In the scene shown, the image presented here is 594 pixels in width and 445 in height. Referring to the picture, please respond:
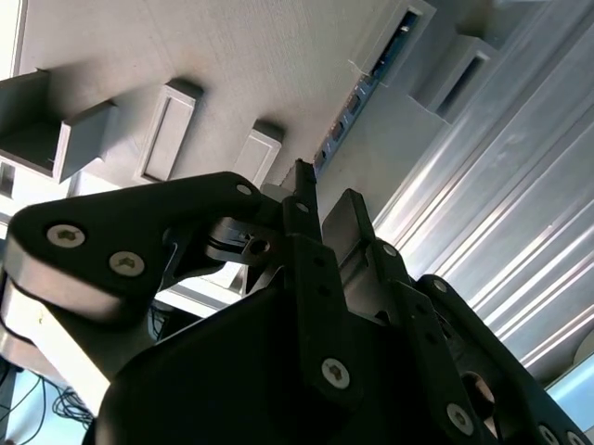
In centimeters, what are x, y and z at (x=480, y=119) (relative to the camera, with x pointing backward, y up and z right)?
(-19.7, 5.4, 10.0)

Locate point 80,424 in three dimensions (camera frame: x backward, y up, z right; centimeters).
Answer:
(-159.1, -89.7, -94.4)

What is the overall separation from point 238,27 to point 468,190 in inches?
6.17

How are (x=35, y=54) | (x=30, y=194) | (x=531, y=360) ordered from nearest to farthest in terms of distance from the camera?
(x=35, y=54) → (x=30, y=194) → (x=531, y=360)

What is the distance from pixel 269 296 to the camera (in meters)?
0.086

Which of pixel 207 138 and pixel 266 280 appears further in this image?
pixel 207 138

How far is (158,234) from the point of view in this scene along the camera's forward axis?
83 millimetres

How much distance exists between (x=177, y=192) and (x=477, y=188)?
18.5cm

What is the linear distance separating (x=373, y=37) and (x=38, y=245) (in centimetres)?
15.5

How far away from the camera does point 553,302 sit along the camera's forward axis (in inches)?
10.37

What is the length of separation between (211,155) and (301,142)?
5.1 centimetres

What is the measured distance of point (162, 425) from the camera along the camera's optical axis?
0.052 m

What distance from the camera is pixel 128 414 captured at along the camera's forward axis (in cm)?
5.2

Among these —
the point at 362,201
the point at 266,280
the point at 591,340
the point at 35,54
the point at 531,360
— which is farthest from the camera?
the point at 531,360

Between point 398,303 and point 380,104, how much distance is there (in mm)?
126

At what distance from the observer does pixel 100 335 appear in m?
0.069

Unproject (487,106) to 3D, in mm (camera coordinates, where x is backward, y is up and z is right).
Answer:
(-194, 60, 102)

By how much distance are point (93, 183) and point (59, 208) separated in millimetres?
167

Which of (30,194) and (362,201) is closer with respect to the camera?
(362,201)

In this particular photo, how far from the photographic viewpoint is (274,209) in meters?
0.119

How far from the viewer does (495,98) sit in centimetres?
19.2

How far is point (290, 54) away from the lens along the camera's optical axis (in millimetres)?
178
